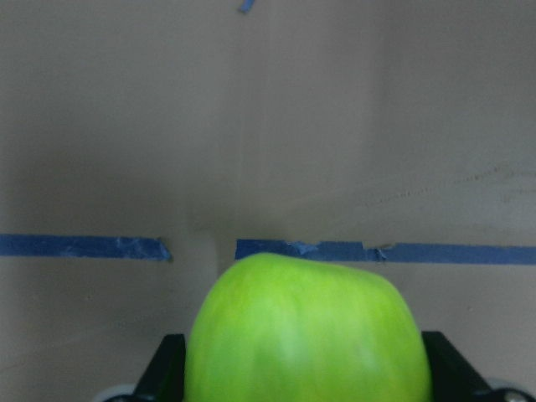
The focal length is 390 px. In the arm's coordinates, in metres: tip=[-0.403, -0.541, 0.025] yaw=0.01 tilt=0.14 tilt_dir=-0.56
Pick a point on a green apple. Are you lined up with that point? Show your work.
Green apple: pixel (289, 330)
Spot straight below the gripper: (300, 341)
Gap right in the picture ≈ -0.007 m
Gap up in the picture ≈ 0.014 m
Picture right, in the arm's axes = (cos(yaw), sin(yaw)) = (cos(0.01), sin(0.01)) = (1.000, 0.010)
Picture up, in the arm's axes = (-sin(yaw), cos(yaw)) = (-0.010, 1.000)
Move = gap right * picture right + gap up * picture up = -0.007 * (1.000, 0.010) + 0.014 * (-0.010, 1.000) = (-0.007, 0.014) m
Goal = tip + move = (-0.403, -0.541) + (-0.007, 0.014) = (-0.410, -0.527) m
Distance to move = sqrt((-0.007)^2 + 0.014^2) = 0.016 m
Lined up (within 0.02 m)? 0.016 < 0.02, so yes
